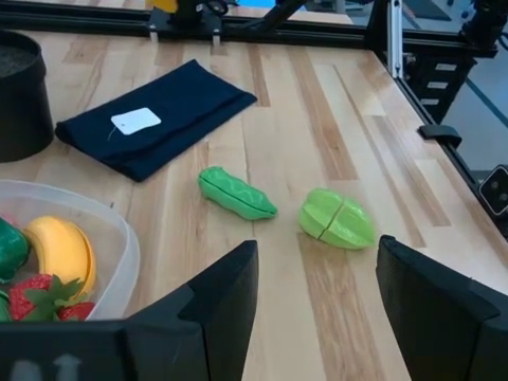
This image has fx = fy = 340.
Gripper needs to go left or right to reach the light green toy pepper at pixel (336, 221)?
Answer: right
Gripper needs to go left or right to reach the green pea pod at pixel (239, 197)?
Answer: left
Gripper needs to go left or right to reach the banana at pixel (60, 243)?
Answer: left
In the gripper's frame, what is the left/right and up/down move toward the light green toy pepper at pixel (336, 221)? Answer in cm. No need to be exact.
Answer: 4 right, 8 down
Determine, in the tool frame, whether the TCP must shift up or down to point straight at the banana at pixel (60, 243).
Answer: down
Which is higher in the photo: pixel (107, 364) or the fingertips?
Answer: The fingertips
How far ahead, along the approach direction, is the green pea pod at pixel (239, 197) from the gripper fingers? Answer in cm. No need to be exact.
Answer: 22
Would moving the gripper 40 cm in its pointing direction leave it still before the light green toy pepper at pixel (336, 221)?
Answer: No
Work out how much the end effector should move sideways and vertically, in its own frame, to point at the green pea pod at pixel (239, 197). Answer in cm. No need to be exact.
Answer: 5 left, 6 down
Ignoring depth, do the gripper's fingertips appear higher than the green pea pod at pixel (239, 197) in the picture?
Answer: No
